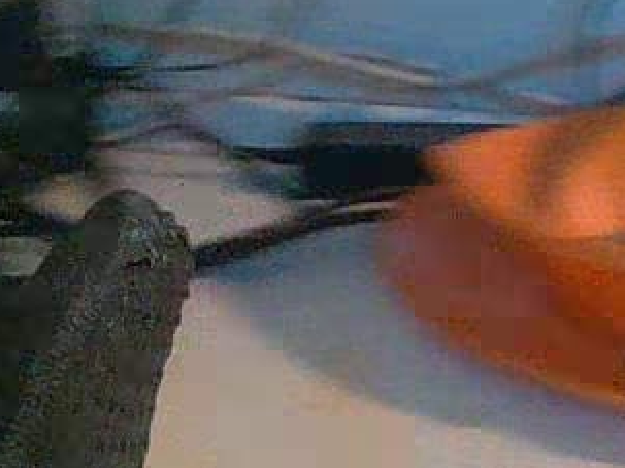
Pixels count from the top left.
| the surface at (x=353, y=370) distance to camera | 30.0 cm |
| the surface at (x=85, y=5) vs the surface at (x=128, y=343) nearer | the surface at (x=128, y=343) |
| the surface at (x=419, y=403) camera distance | 28.0 cm |
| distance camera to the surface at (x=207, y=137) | 52.3 cm |
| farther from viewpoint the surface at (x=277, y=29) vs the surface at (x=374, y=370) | the surface at (x=277, y=29) |
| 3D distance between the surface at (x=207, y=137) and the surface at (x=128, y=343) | 44.5 cm |
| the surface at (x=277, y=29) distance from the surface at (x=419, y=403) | 29.2 cm |
